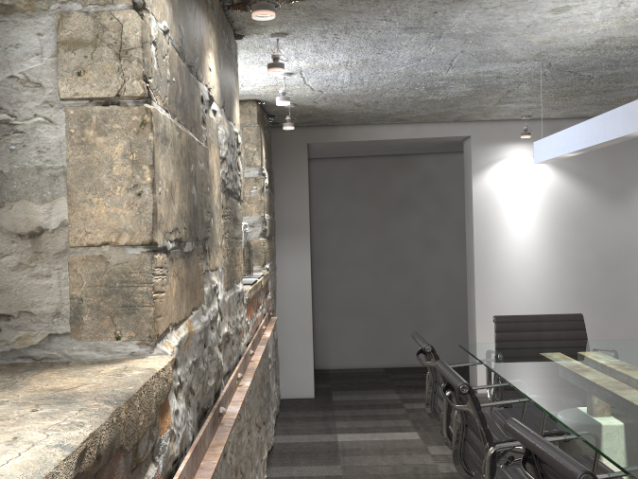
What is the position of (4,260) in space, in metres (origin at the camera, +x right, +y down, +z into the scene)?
(-0.59, 0.04, 1.57)

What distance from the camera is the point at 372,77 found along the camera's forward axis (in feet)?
15.1

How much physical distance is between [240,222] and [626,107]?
5.13 ft

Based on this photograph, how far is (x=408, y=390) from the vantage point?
269 inches

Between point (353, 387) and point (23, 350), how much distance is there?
562 cm

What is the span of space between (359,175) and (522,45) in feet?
13.5

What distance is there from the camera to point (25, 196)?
1.57 metres

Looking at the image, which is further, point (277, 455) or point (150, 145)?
point (277, 455)

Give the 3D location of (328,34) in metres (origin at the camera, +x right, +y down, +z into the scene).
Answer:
(0.04, -0.88, 3.60)

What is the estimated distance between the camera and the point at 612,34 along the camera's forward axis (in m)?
3.77

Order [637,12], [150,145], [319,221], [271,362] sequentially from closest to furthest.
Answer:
[150,145]
[637,12]
[271,362]
[319,221]

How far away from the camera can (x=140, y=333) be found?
1591mm

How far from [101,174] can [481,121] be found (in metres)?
5.39

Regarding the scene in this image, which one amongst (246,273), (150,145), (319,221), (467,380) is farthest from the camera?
(319,221)

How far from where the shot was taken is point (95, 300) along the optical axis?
5.21ft

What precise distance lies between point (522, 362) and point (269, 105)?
2.60 m

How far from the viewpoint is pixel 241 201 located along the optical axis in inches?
139

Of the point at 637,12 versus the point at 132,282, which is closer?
the point at 132,282

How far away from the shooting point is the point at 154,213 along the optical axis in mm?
1584

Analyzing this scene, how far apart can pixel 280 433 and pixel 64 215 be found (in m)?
4.13

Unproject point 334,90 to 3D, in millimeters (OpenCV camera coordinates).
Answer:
(90, -889, 5011)

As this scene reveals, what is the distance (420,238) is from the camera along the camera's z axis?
8.00 meters

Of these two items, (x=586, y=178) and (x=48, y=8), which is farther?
(x=586, y=178)
